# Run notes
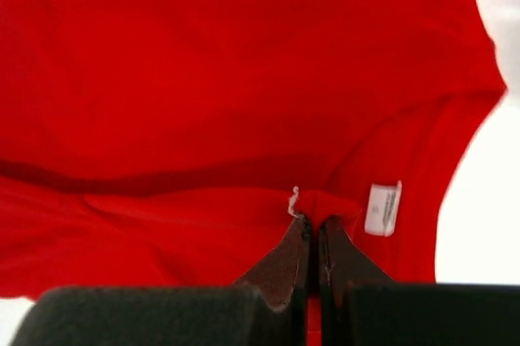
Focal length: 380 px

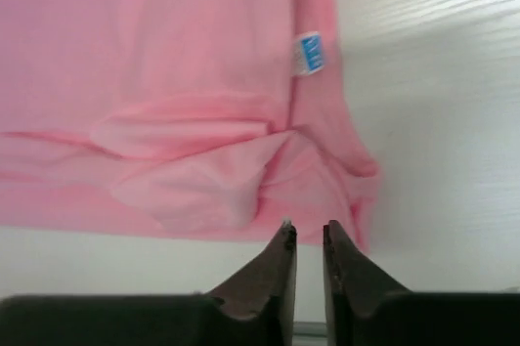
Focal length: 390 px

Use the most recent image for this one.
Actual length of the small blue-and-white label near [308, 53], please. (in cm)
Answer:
about 2.6 centimetres
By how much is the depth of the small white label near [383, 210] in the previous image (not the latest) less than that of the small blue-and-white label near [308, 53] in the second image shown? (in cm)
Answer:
3.3 centimetres
